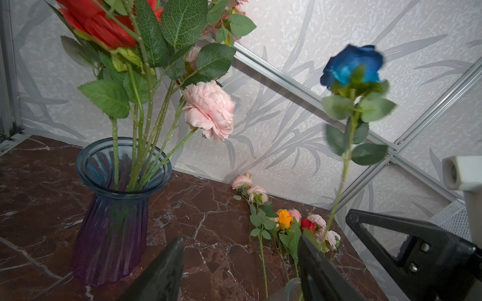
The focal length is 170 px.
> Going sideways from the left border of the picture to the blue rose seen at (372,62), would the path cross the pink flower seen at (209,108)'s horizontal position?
yes
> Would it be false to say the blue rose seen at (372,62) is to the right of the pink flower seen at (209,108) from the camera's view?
no
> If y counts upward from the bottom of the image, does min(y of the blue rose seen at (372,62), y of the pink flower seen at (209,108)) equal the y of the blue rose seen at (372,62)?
no
